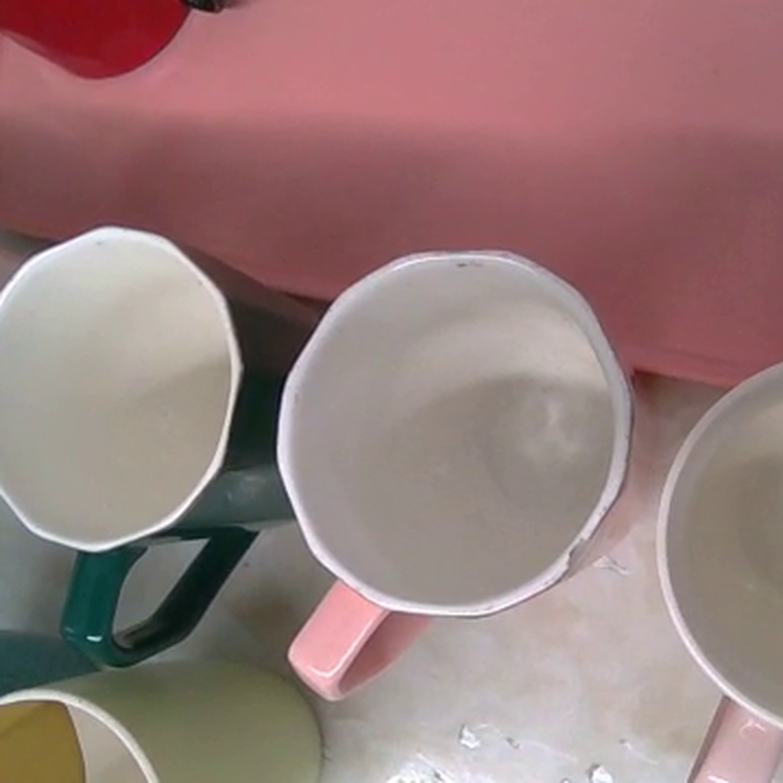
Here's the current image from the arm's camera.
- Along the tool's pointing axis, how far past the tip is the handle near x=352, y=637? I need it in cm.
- ~9.5 cm
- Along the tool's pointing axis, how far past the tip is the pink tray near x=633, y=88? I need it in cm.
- ~25.2 cm
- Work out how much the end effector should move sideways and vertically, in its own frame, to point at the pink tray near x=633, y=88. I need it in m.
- right by 0.049 m; up by 0.046 m
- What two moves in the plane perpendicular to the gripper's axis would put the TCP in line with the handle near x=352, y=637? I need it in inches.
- left by 1.4 in; down by 2.6 in
